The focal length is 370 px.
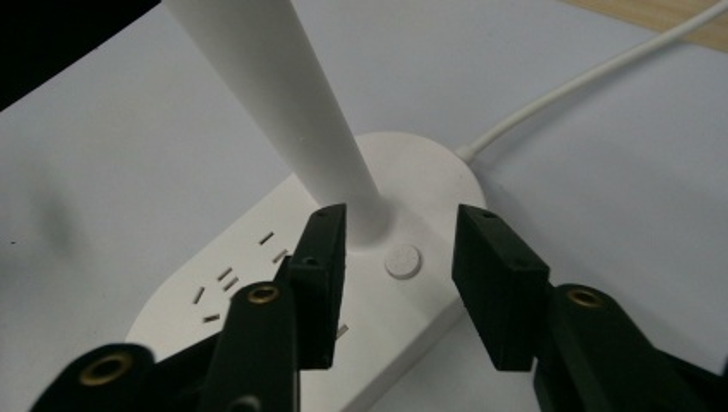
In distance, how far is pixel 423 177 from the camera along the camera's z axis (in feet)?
0.532

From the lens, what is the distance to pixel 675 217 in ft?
0.505

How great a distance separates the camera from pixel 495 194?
0.182 metres

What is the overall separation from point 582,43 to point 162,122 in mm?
290

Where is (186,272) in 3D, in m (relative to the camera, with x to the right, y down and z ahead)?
(-0.082, 0.031, 0.173)

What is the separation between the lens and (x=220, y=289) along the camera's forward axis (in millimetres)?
163

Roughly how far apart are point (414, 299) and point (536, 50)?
169 mm

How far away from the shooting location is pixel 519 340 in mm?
72

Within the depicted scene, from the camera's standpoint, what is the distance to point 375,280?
0.476 feet

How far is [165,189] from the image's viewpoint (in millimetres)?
249

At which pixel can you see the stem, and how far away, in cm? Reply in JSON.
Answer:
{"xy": [275, 95], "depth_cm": 8.6}

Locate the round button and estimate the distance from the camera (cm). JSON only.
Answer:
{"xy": [400, 260], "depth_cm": 14.4}

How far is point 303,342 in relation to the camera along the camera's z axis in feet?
0.242

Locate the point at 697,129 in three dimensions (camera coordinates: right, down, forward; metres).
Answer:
(0.151, -0.034, 0.168)

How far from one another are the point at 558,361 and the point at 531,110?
156mm

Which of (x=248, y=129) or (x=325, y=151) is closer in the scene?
(x=325, y=151)

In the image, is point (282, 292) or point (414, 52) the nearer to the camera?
point (282, 292)

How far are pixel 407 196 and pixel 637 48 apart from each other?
0.489 ft

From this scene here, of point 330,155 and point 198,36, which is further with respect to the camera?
point 330,155
